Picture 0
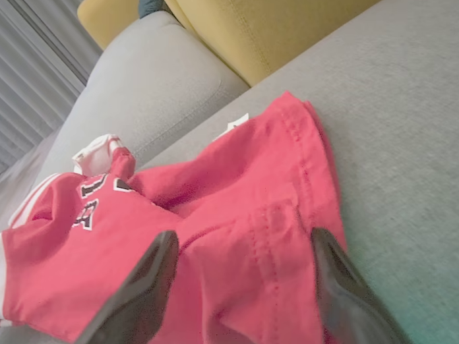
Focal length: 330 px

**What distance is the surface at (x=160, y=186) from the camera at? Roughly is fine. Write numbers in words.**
Twenty-four centimetres

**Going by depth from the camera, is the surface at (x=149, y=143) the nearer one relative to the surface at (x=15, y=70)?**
Yes

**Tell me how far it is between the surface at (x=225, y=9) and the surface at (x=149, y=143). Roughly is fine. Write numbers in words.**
Twenty-four centimetres

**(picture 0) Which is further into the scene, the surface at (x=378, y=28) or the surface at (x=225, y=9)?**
The surface at (x=225, y=9)

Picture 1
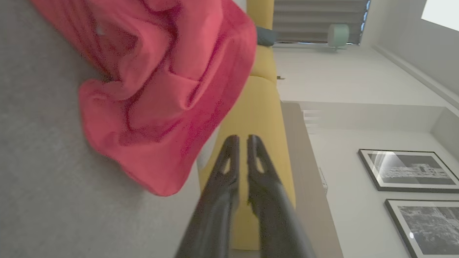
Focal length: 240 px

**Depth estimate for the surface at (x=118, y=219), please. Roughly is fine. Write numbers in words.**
Twenty-two centimetres

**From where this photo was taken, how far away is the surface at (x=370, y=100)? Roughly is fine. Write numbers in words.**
Two hundred six centimetres

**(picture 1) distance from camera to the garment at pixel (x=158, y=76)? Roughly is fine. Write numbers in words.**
Seventeen centimetres

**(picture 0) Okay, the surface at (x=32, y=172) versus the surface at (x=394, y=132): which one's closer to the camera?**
The surface at (x=394, y=132)

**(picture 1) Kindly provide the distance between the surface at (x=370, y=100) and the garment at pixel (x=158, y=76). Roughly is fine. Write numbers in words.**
Two hundred thirty-one centimetres

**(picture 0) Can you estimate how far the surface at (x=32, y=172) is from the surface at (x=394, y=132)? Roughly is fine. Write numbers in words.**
Three hundred twelve centimetres

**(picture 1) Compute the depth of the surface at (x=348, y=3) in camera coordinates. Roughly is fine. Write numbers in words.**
Three hundred twenty-nine centimetres

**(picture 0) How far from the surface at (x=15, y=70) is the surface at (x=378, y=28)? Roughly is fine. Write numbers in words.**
Three hundred ninety centimetres

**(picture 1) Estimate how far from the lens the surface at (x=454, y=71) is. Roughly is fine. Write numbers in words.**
Two hundred thirteen centimetres

